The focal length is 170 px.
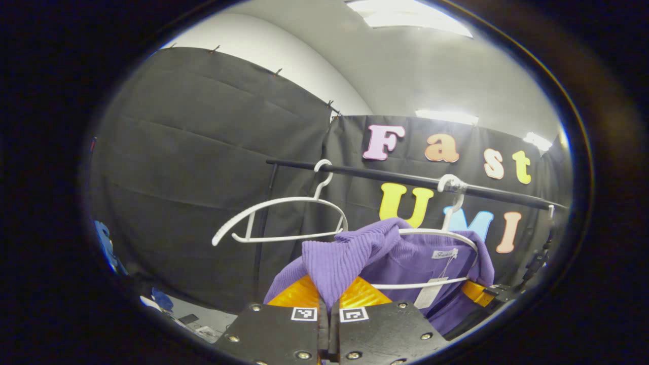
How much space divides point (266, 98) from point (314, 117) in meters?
0.471

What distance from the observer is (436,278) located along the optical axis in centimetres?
18.7

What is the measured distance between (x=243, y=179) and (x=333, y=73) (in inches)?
83.30

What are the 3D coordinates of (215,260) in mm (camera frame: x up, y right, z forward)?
(-511, -654, 692)

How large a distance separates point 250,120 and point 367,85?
7.645 feet

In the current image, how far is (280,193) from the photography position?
1034 mm

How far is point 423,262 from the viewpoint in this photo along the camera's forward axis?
0.201 metres

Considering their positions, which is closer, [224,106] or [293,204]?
[224,106]

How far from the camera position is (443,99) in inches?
71.28

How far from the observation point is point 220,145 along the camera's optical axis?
723 mm

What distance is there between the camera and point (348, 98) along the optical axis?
212.4 cm

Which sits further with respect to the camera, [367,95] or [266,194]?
[367,95]

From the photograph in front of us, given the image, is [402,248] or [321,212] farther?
[321,212]

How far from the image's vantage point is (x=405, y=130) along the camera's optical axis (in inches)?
42.26

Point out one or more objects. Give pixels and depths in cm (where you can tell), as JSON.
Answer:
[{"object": "black rail", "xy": [406, 178], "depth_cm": 24.1}, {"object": "white hanger", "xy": [445, 234]}, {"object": "purple ribbed garment", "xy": [355, 253], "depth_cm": 11.9}]

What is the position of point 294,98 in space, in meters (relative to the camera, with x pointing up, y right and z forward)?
(0.774, -0.241, 1.077)

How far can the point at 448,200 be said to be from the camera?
2.612ft

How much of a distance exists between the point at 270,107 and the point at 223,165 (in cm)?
54.5
